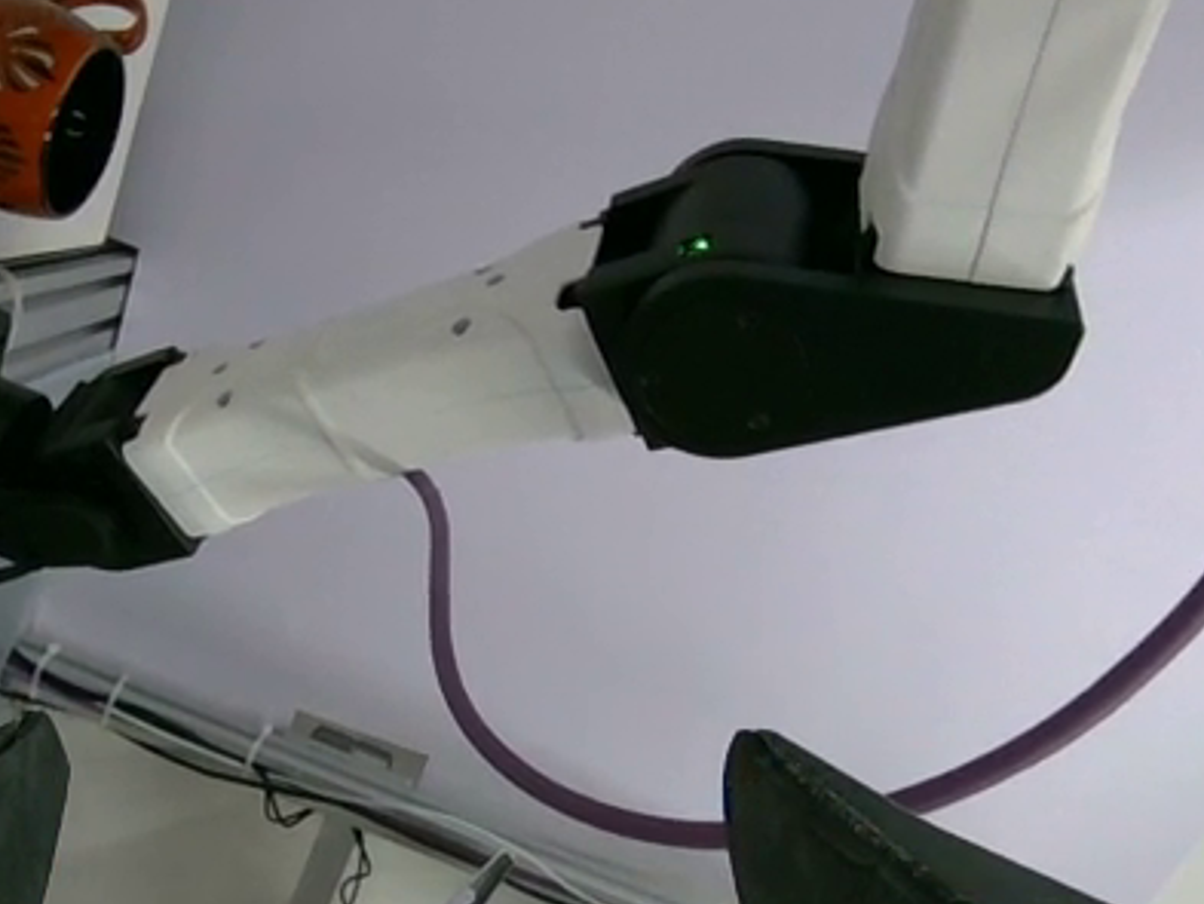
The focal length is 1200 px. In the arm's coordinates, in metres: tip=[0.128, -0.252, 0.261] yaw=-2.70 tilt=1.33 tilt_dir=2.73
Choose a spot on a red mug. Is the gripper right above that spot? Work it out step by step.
Red mug: at (29, 99)
Spot straight below the gripper: left of the picture
Error right in the picture ≈ 0.102 m
Error up in the picture ≈ -0.315 m
Picture right, in the arm's axes = (cos(yaw), sin(yaw)) = (cos(-2.70), sin(-2.70)) = (-0.904, -0.427)
Picture up, in the arm's axes = (-sin(yaw), cos(yaw)) = (0.427, -0.904)
Move = error right * picture right + error up * picture up = 0.102 * (-0.904, -0.427) + (-0.315) * (0.427, -0.904) = (-0.227, 0.241) m
New position = tip + move = (0.128, -0.252) + (-0.227, 0.241) = (-0.099, -0.011) m
Length of the move = sqrt((-0.227)^2 + 0.241^2) = 0.331 m
Lined up (within 0.02 m)? 0.331 >= 0.02, so no
